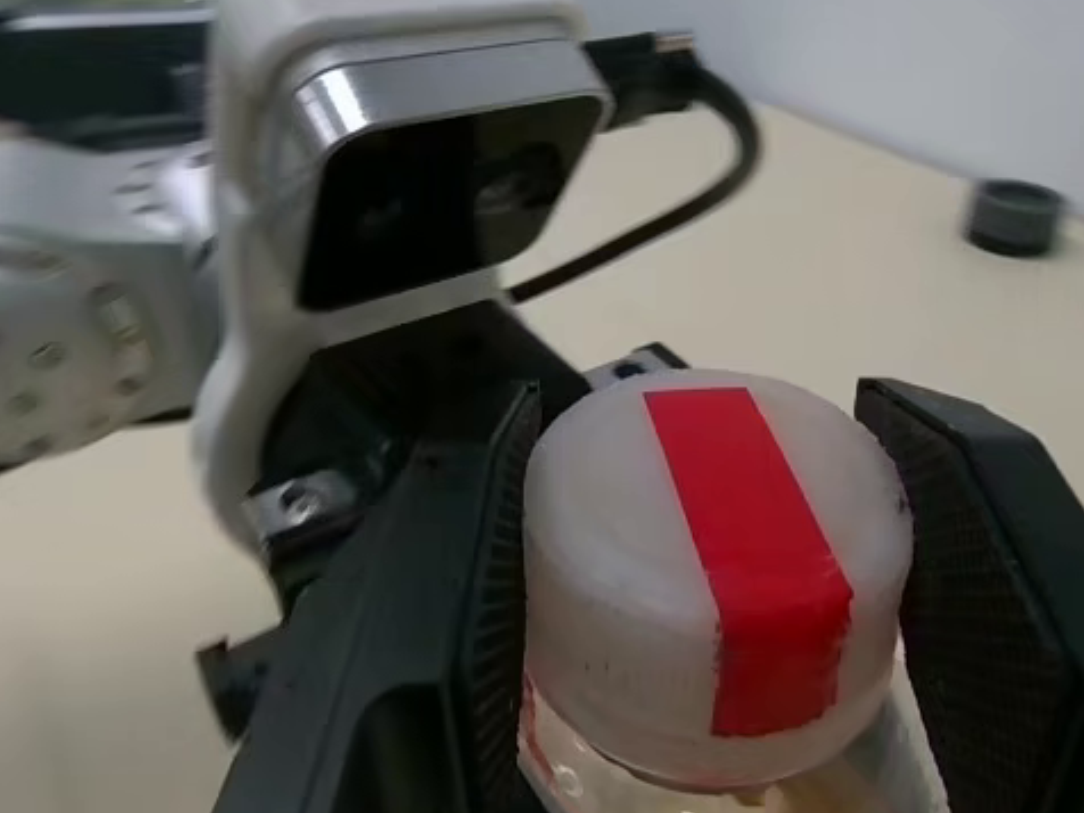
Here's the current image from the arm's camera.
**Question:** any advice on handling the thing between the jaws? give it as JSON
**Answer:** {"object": "item with a whitish cap", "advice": "keep a firm, even grip on both sides without squeezing hard, and set it down gently before opening the jaws"}

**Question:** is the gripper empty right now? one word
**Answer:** No

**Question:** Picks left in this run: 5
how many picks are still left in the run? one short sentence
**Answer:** There are 5 picks left in this run.

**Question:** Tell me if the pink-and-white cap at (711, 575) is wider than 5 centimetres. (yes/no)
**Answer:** No

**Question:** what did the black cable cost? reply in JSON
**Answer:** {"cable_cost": null, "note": "can't tell the price from a photo"}

